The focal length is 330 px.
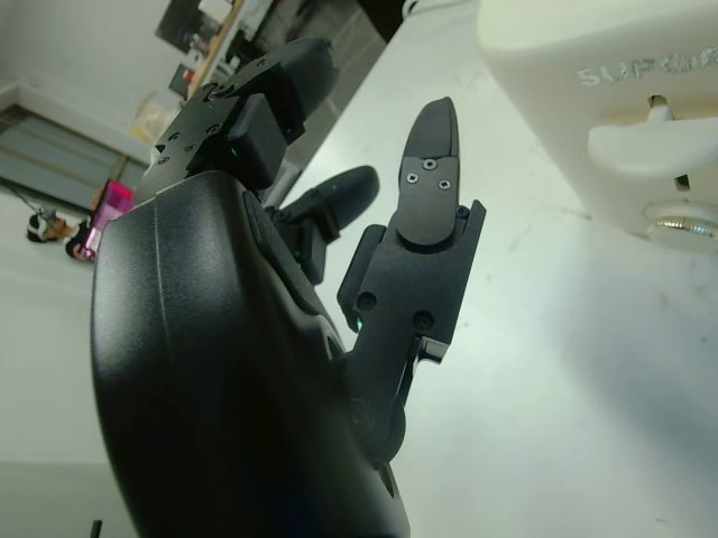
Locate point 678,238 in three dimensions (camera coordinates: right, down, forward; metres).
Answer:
(0.148, -0.010, 0.148)

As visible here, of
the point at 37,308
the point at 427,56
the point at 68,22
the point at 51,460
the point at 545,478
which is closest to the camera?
the point at 545,478

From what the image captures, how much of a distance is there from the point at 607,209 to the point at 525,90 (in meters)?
0.10

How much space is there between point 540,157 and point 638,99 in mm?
165

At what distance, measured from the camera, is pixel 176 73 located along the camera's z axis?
111.31 inches

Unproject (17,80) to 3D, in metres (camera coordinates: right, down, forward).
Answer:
(-3.062, -1.658, 2.946)

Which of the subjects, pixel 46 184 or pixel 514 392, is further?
pixel 46 184

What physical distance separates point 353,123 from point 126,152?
3823 mm

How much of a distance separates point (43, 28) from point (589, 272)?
4174mm

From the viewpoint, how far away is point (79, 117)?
3.14 meters

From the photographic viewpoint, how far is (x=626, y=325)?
180mm

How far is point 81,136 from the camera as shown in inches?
130.27

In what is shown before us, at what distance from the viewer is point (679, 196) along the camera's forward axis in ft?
0.44

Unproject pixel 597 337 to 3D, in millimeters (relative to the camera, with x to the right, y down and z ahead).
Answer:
(140, 44, 187)

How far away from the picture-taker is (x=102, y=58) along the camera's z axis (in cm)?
283.7

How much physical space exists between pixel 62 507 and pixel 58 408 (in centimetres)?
37.7

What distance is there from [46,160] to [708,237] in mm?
3990

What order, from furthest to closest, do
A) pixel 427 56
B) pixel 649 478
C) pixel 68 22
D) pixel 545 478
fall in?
pixel 68 22, pixel 427 56, pixel 545 478, pixel 649 478

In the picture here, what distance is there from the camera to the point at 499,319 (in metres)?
0.23

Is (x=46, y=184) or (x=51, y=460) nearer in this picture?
(x=51, y=460)

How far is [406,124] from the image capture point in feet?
1.24

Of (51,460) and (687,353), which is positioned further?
(51,460)

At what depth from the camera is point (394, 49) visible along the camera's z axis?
1.480 ft
